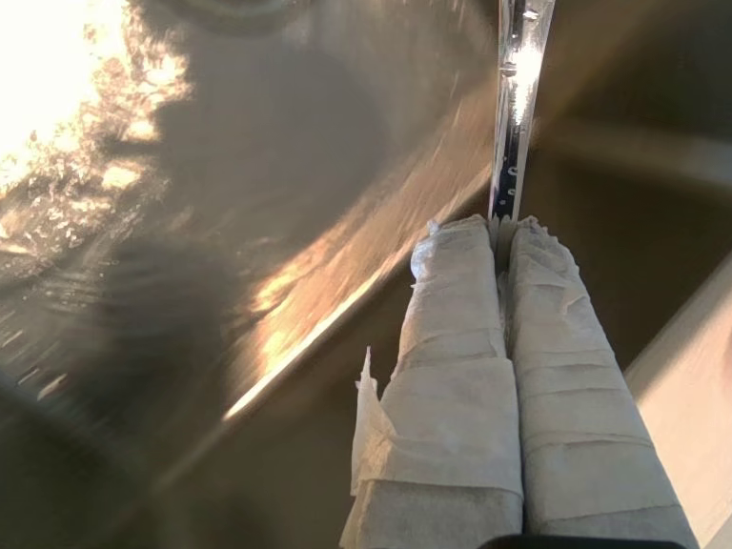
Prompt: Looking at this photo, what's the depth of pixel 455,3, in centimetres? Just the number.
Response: 42.8

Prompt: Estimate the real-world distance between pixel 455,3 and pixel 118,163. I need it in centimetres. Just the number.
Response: 24.6

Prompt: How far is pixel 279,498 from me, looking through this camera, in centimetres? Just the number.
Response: 36.6

